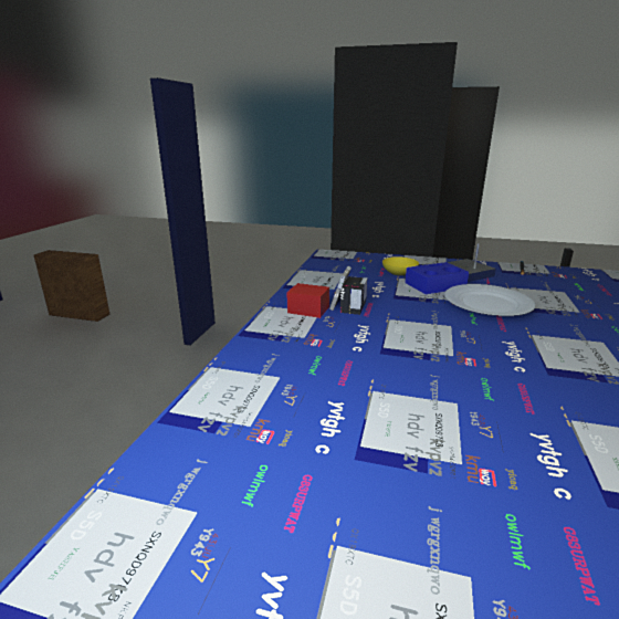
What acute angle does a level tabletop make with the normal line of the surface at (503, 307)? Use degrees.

84

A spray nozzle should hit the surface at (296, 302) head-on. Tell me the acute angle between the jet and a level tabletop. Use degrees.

0

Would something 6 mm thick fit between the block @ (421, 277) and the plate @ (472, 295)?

Yes

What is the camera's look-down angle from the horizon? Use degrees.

23

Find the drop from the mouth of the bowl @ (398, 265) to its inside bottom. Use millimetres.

23

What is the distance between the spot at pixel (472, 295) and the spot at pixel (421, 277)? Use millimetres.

113

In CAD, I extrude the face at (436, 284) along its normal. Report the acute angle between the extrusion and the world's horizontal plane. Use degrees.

0

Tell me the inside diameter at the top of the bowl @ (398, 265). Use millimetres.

87

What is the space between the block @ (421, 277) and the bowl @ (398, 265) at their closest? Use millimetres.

26

